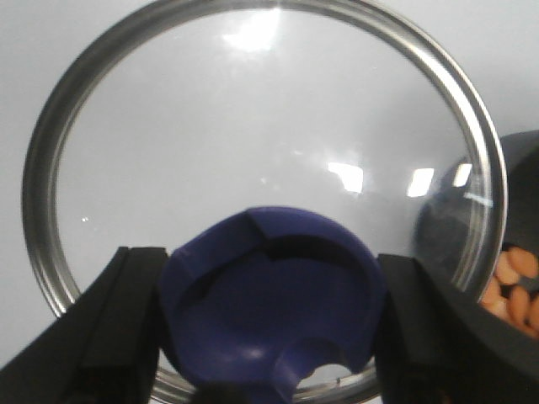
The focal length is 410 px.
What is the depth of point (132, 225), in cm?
30.4
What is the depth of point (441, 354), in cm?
8.1
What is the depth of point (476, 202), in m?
0.198
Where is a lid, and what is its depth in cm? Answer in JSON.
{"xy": [205, 111], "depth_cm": 30.8}
